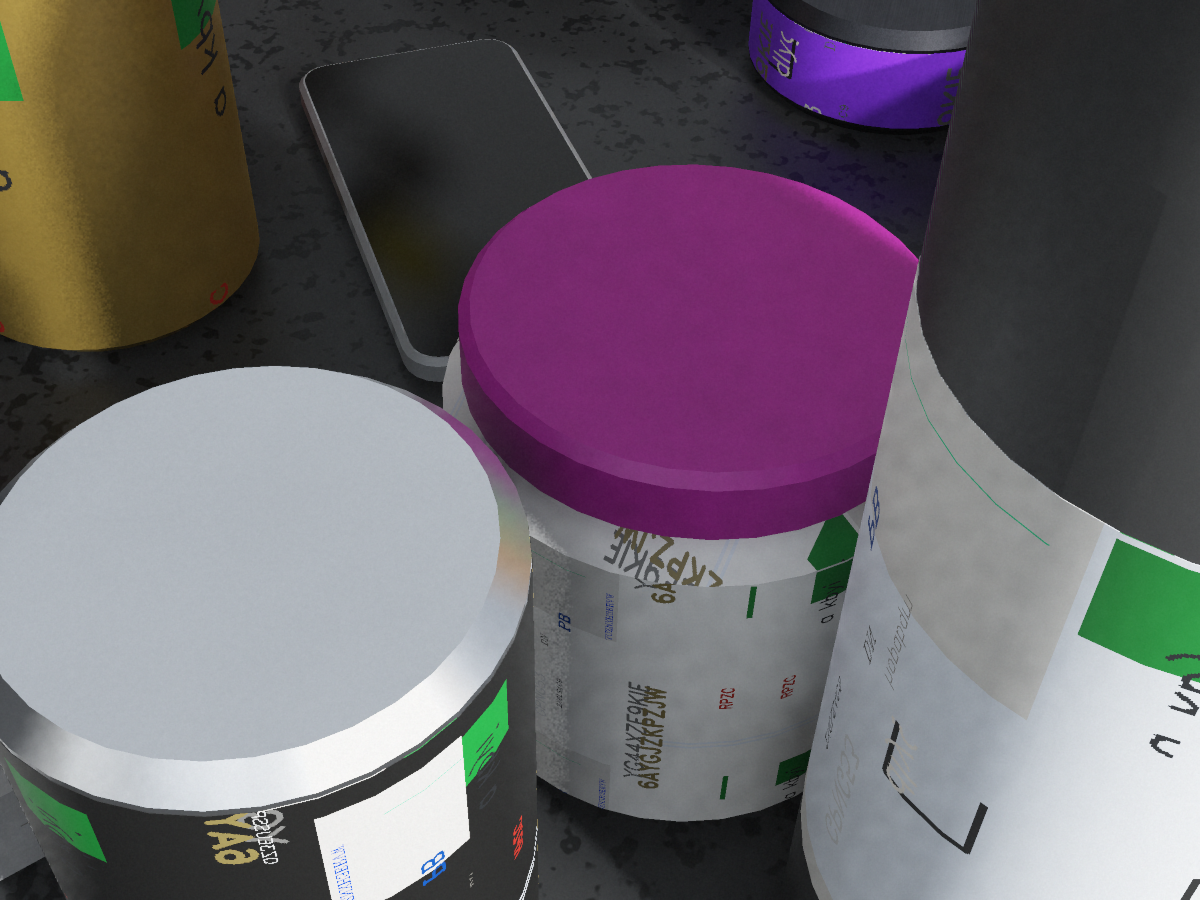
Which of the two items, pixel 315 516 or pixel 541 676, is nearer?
pixel 315 516

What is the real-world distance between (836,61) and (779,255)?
0.200m

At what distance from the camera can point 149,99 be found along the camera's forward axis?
0.334 m

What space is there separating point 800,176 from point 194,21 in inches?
7.13

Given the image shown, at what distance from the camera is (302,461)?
20.3 cm

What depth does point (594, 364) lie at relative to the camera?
238 mm

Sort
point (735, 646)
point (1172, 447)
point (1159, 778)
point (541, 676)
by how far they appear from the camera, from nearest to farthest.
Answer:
point (1172, 447)
point (1159, 778)
point (735, 646)
point (541, 676)

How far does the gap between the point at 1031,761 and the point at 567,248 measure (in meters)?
0.124

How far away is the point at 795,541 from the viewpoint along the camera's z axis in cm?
23.5

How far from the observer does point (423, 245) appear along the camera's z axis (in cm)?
39.9

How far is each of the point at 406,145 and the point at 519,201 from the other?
42mm

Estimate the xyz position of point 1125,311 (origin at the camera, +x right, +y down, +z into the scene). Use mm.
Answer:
(45, -12, 130)

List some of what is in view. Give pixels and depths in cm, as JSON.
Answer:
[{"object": "phone", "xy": [434, 173], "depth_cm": 42.1}]

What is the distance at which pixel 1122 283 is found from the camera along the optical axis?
12.9 centimetres

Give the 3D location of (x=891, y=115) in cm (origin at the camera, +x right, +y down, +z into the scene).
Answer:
(8.6, -9.9, 44.4)

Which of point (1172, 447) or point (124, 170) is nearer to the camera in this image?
point (1172, 447)

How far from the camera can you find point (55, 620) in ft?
0.602

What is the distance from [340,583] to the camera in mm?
188
